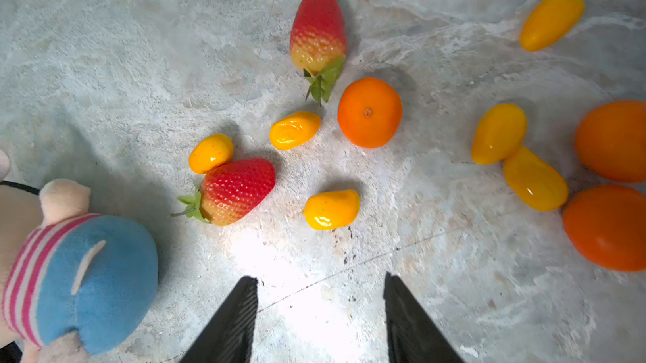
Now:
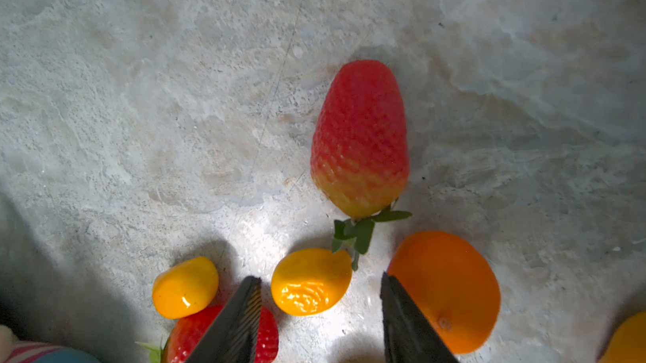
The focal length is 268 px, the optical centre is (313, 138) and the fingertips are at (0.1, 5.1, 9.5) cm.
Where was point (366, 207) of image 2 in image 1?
[321, 61]
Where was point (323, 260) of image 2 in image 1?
[301, 111]
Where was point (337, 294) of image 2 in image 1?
[311, 130]
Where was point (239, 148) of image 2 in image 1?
[245, 62]
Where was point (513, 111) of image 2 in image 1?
[405, 14]
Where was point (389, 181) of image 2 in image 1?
[333, 43]
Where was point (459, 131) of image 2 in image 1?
[377, 30]
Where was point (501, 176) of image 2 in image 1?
[404, 51]
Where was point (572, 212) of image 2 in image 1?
[445, 65]
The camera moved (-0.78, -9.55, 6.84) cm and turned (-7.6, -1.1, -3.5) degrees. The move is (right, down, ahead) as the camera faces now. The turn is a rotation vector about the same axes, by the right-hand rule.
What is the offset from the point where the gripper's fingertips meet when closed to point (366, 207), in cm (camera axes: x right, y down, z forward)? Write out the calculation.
Same point in image 1: (321, 61)
Lens distortion: small
Without the rotation = (321, 61) rotated by (7.6, 1.1, 3.5) degrees = (333, 22)
Shift in y = 22 - 207 = -185 px
Pixels from centre = 22 - 138 = -116 px
Depth = (focal length * move down - pixels from centre * move ahead) / shift = (268 * (-9.55) - (-116) * 6.84) / (-185) = (-2559.4 - (-793.44)) / (-185) = -1765.96 / (-185) = 9.5 cm
Right of the camera: about 1.9 cm
Down from the camera: about 2.3 cm
Offset = (right, down, depth) - fingertips = (1.9, 2.3, 9.5) - (0.1, 5.1, 9.5) = (1.8, -2.8, 0.0) cm
If I closed now, would that point be between the fingertips? no
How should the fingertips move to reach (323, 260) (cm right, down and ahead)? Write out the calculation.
Same point in image 1: (301, 111)
Lens distortion: small
Without the rotation = (301, 111) rotated by (7.6, 1.1, 3.5) degrees = (309, 74)
Shift in y = 74 - 260 = -186 px
Pixels from centre = 74 - 138 = -64 px
Depth = (focal length * move down - pixels from centre * move ahead) / shift = (268 * (-9.55) - (-64) * 6.84) / (-186) = (-2559.4 - (-437.76)) / (-186) = -2121.64 / (-186) = 11.4 cm
Right of the camera: about 0.4 cm
Down from the camera: about 4.8 cm
Offset = (right, down, depth) - fingertips = (0.4, 4.8, 11.4) - (0.1, 5.1, 9.5) = (0.3, -0.3, 1.9) cm
If I closed now, would that point be between the fingertips? no
